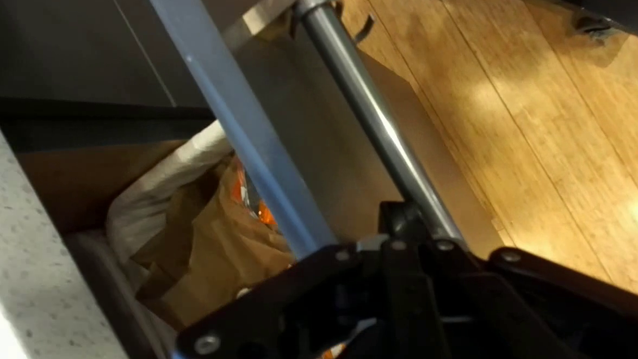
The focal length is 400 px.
Along the viewing direction, how far away is the spot at x=583, y=122? Spell it out. -> eighty-seven centimetres
The spot at x=114, y=42 is how far from the camera? Spell it out. -> thirty-three centimetres
quick q: the spot at x=60, y=268 farther from cam than the spot at x=75, y=14? -> no
Who's farther from the camera here, the spot at x=126, y=84 or the spot at x=546, y=69? -> the spot at x=546, y=69
The spot at x=576, y=121: more than 180 centimetres from the lens or not? -> no
